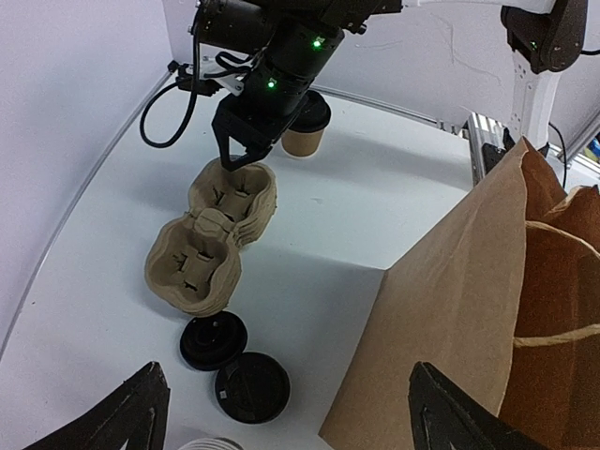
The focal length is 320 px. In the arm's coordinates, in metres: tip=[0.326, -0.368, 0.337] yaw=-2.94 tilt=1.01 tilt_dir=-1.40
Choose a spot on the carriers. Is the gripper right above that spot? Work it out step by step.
Carriers: at (216, 234)
Going straight down, the gripper lands at: (279, 396)
Gap right in the picture ≈ -0.079 m
Gap up in the picture ≈ 0.178 m
Picture right, in the arm's axes = (cos(yaw), sin(yaw)) = (cos(-2.94), sin(-2.94)) = (-0.980, -0.200)
Picture up, in the arm's axes = (-sin(yaw), cos(yaw)) = (0.200, -0.980)
Move = gap right * picture right + gap up * picture up = -0.079 * (-0.980, -0.200) + 0.178 * (0.200, -0.980) = (0.113, -0.159) m
Goal = tip + move = (0.326, -0.368) + (0.113, -0.159) = (0.439, -0.527) m
Length of the move = sqrt(0.113^2 + (-0.159)^2) = 0.195 m
Lined up (within 0.02 m)? 0.195 >= 0.02, so no
